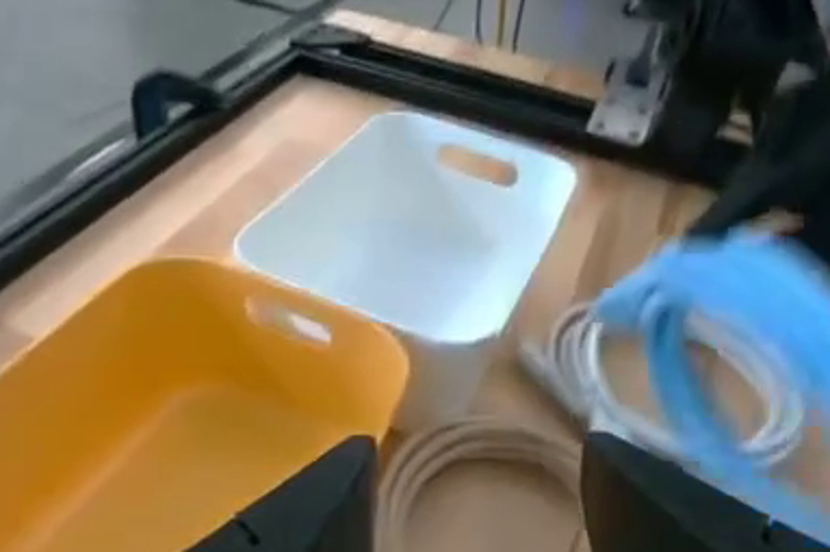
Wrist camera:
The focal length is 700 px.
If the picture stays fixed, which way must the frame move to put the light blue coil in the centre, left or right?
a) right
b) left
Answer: a
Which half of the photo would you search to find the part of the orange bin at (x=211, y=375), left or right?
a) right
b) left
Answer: b
